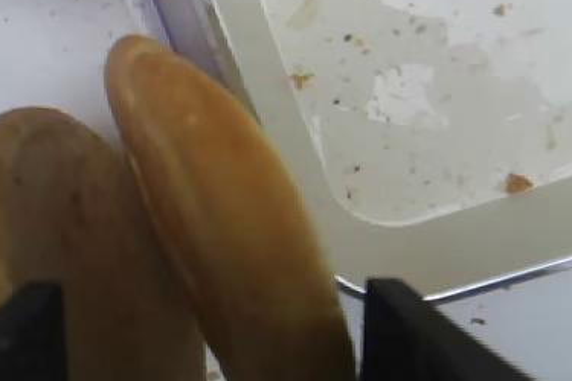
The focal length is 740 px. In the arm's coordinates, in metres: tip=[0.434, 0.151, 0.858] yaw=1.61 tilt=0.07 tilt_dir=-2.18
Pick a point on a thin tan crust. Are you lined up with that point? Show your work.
Thin tan crust: at (240, 240)
Spot straight below the gripper: (215, 334)
Gap right in the picture ≈ 0.004 m
Gap up in the picture ≈ 0.019 m
Picture right, in the arm's axes = (cos(yaw), sin(yaw)) = (cos(1.61), sin(1.61)) = (-0.039, 0.999)
Picture up, in the arm's axes = (-sin(yaw), cos(yaw)) = (-0.999, -0.039)
Move = gap right × picture right + gap up × picture up = 0.004 × (-0.039, 0.999) + 0.019 × (-0.999, -0.039) = (-0.019, 0.003) m
New position = tip + move = (0.434, 0.151) + (-0.019, 0.003) = (0.415, 0.154) m
Length of the move = √((-0.019)² + 0.003²) = 0.019 m
Lined up (within 0.02 m)? 0.019 < 0.02, so yes
